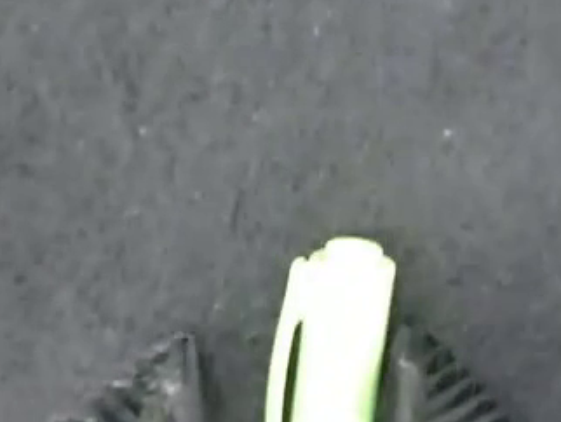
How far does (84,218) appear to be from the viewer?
117 millimetres

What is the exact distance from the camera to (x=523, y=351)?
0.125 metres

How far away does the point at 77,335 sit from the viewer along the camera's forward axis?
0.121 metres

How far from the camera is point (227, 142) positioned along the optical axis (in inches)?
4.47

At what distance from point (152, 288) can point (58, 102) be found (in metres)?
0.030

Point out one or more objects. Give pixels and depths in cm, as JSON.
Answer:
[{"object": "black marker", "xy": [328, 374], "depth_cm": 11.8}]

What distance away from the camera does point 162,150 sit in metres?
0.114

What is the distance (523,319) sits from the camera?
12.3 cm

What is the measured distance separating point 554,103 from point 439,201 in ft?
0.068

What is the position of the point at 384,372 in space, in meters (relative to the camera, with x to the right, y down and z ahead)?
(0.017, 0.026, 0.126)

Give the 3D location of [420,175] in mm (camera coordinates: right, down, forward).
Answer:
(21, -5, 116)

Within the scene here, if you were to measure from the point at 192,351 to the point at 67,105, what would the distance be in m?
0.041

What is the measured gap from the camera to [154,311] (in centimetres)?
12.0

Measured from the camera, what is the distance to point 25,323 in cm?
12.1

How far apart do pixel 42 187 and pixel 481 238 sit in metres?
0.065
